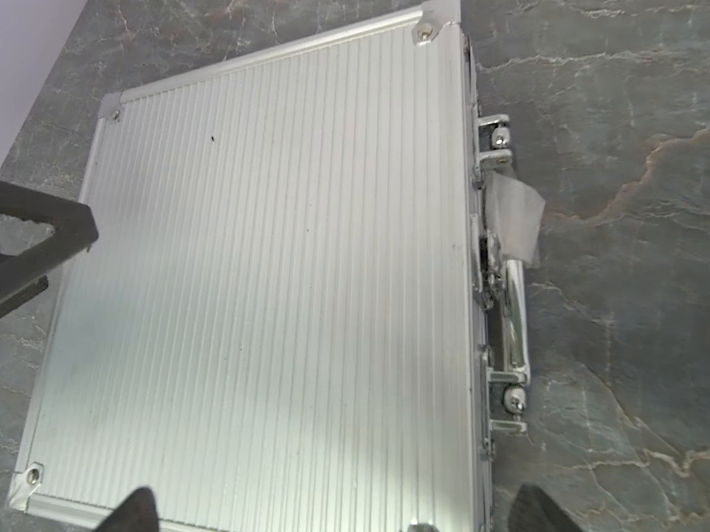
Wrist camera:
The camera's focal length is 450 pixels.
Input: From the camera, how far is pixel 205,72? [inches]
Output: 8.8 inches
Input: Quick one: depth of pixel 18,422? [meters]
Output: 0.291 meters
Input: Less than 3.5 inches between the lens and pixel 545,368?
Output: Nope
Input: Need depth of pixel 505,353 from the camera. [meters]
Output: 0.179 meters
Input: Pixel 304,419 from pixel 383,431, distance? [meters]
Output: 0.029 meters
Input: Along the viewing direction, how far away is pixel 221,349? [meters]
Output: 0.175 meters
